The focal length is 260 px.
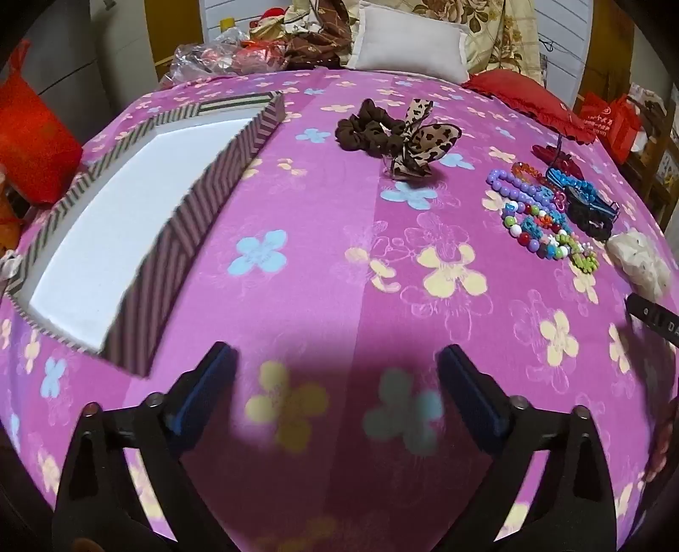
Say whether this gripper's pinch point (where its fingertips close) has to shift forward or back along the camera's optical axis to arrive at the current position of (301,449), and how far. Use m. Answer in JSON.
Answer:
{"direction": "back", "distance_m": 0.038}

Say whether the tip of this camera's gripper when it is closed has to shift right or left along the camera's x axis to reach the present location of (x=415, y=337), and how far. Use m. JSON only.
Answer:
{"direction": "right", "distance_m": 0.039}

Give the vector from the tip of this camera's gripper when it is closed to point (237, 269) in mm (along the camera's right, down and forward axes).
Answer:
(-57, -40, 15)

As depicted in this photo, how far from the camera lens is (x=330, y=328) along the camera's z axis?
0.126 m

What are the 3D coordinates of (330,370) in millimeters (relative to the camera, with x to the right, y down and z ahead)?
(-2, 42, 114)

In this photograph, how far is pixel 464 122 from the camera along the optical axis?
0.303 m

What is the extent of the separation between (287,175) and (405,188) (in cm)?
9.5

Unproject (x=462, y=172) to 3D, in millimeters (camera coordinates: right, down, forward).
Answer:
(120, -100, 213)

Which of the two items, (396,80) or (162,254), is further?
(396,80)

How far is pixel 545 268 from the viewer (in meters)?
0.147

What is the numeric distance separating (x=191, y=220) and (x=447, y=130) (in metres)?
0.185

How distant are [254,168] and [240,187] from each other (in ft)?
0.095

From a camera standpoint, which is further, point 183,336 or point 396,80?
point 396,80

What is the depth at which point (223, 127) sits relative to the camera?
27.3 cm

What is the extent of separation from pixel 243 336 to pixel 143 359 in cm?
5.8

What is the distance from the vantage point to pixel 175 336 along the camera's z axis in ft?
0.395

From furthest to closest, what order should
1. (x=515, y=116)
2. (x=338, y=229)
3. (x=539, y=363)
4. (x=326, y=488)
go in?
1. (x=515, y=116)
2. (x=338, y=229)
3. (x=539, y=363)
4. (x=326, y=488)

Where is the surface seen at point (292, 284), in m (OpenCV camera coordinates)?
(-0.024, 0.004, 0.141)

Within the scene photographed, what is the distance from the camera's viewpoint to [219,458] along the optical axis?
87 mm

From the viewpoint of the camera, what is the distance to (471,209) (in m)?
0.180

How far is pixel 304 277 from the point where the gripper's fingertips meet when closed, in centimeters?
4.1

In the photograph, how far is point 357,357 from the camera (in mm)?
117

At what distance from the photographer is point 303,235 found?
0.529 ft

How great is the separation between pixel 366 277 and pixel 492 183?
16.6 centimetres

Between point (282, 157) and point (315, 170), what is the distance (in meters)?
0.042

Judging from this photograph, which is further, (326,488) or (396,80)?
(396,80)

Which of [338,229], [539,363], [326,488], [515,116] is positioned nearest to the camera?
[326,488]
